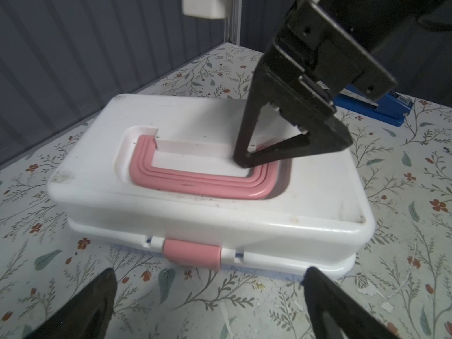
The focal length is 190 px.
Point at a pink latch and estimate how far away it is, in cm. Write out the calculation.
Location: (187, 253)
Edge pixels: (162, 249), (220, 258)
Span in pixels = sqrt((220 - 162)^2 + (258 - 249)^2) = 59 px
Real span: about 5.0 cm
Distance from the camera = focal length * real span / span in pixels = 190 * 5.0 / 59 = 16.1 cm
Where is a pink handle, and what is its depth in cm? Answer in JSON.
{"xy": [182, 181], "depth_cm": 15.0}
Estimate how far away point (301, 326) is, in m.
0.19
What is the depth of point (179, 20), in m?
0.51
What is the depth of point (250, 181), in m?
0.15
